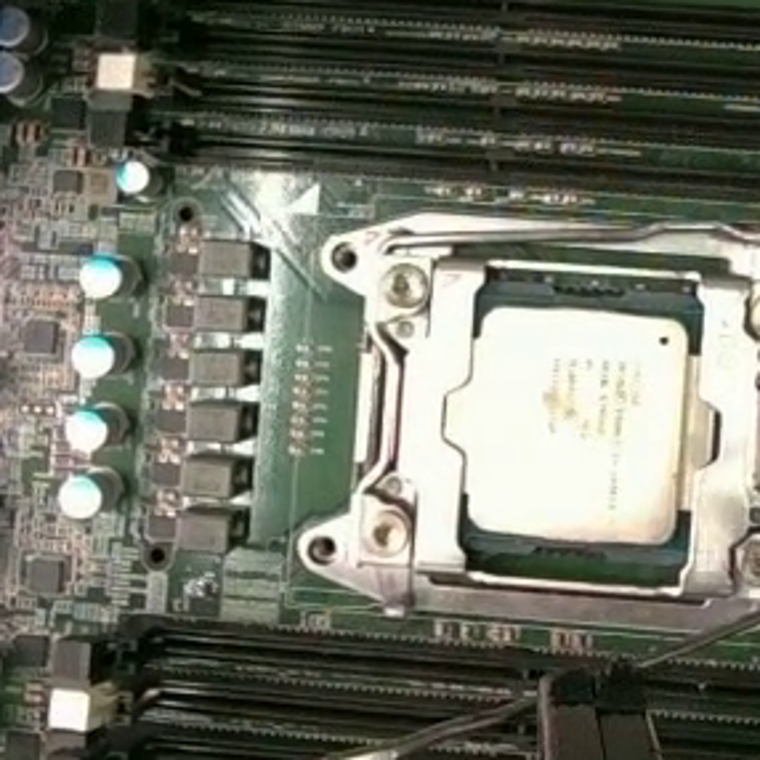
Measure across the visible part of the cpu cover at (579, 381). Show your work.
Real size: about 7.5 cm
Opposite edges: (567, 623), (588, 225)
Size in pixels = sqrt((588 - 567)^2 + (623 - 225)^2) = 399 px
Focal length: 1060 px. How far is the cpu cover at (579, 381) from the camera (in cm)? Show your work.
Distance from the camera = focal length * real size / size in pixels = 1060 * 7.5 / 399 = 19.9 cm
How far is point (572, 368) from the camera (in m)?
0.194
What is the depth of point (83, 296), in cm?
20.5
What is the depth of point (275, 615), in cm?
20.2
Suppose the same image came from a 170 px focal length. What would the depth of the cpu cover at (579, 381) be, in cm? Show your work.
Distance from the camera = focal length * real size / size in pixels = 170 * 7.5 / 399 = 3.2 cm
